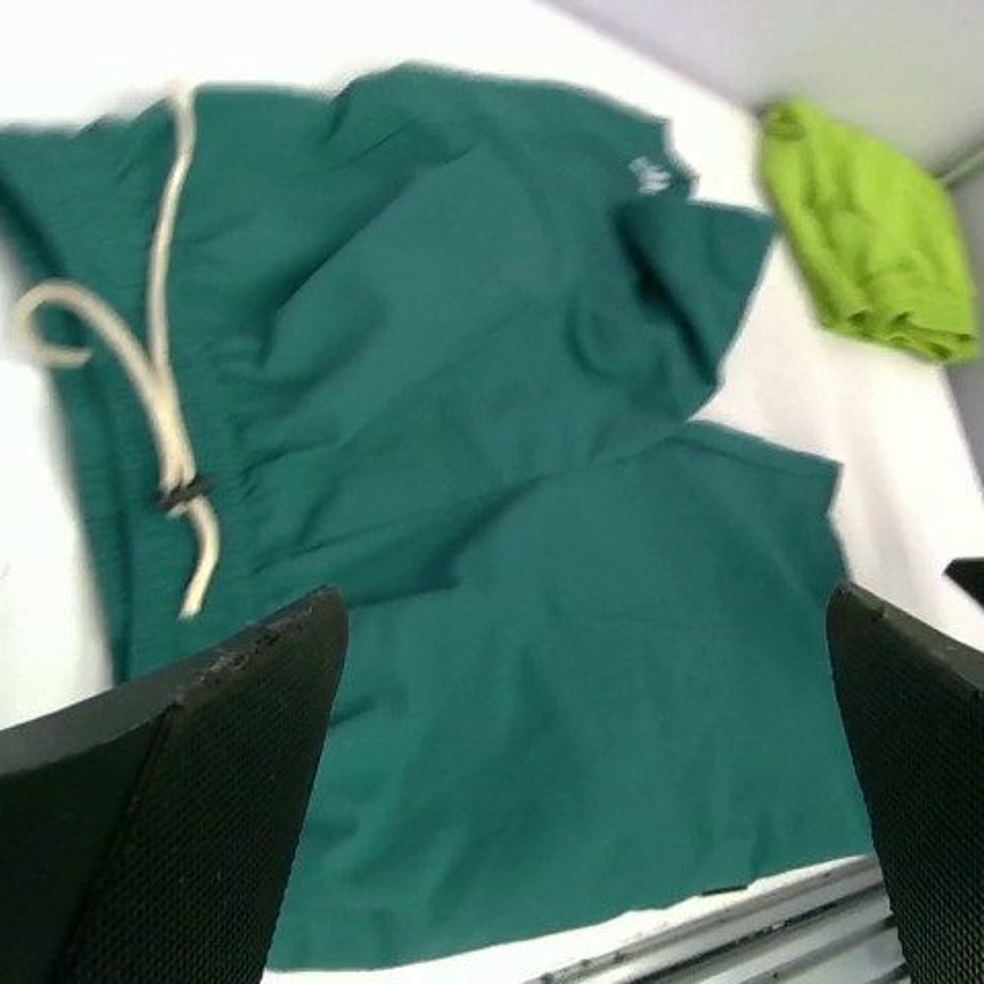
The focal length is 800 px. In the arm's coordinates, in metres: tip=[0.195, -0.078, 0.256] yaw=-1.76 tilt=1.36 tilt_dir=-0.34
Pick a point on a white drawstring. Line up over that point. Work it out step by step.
White drawstring: pixel (150, 378)
Where the gripper would land: (246, 742)
Gap right in the picture ≈ -0.067 m
Gap up in the picture ≈ 0.147 m
Picture right, in the arm's axes = (cos(yaw), sin(yaw)) = (cos(-1.76), sin(-1.76)) = (-0.188, -0.982)
Picture up, in the arm's axes = (-sin(yaw), cos(yaw)) = (0.982, -0.188)
Move = gap right × picture right + gap up × picture up = -0.067 × (-0.188, -0.982) + 0.147 × (0.982, -0.188) = (0.157, 0.038) m
Goal = tip + move = (0.195, -0.078) + (0.157, 0.038) = (0.352, -0.040) m
Distance to move = √(0.157² + 0.038²) = 0.162 m
Lined up before the move (within 0.02 m)? 0.162 ≥ 0.02, so no
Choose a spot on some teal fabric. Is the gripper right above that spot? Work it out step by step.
Teal fabric: pixel (452, 337)
Where the gripper would land: (246, 742)
Gap right in the picture ≈ 0.067 m
Gap up in the picture ≈ 0.215 m
Picture right, in the arm's axes = (cos(yaw), sin(yaw)) = (cos(-1.76), sin(-1.76)) = (-0.188, -0.982)
Picture up, in the arm's axes = (-sin(yaw), cos(yaw)) = (0.982, -0.188)
Move = gap right × picture right + gap up × picture up = 0.067 × (-0.188, -0.982) + 0.215 × (0.982, -0.188) = (0.199, -0.106) m
Goal = tip + move = (0.195, -0.078) + (0.199, -0.106) = (0.394, -0.184) m
Distance to move = √(0.199² + (-0.106)²) = 0.225 m
Lined up (within 0.02 m)? 0.225 ≥ 0.02, so no
